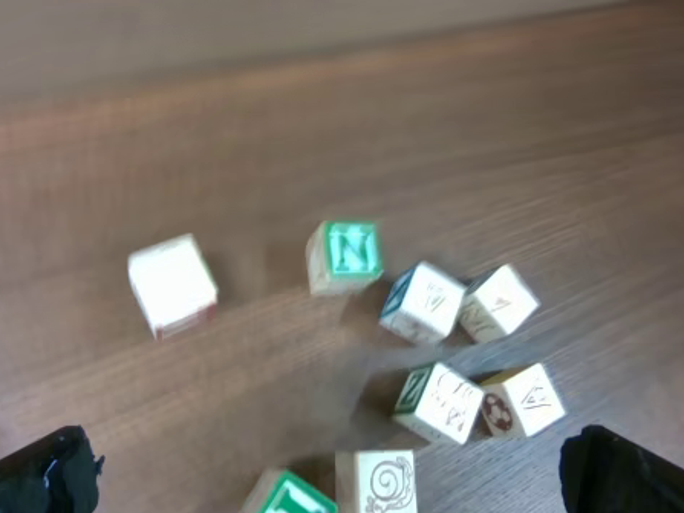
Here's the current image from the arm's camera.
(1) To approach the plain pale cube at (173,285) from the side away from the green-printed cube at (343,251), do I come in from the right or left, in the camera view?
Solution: left
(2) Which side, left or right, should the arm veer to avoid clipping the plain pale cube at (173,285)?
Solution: right
